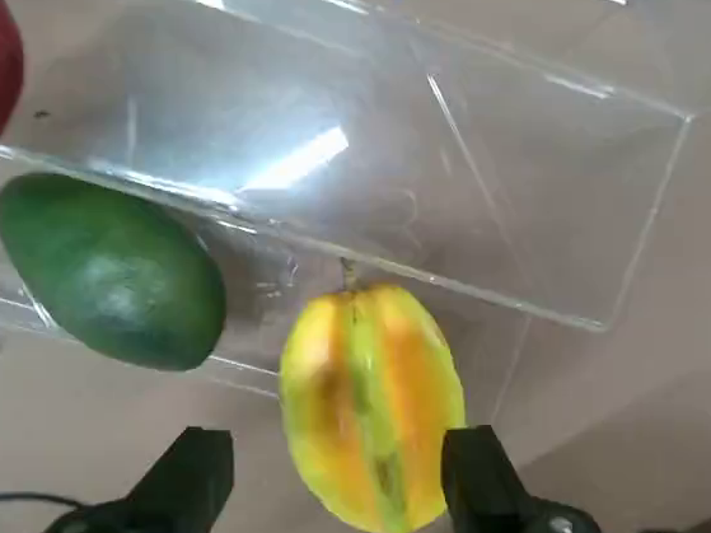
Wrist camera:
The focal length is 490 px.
Give me the depth of the green avocado. I need it in m. Digits only.
0.168
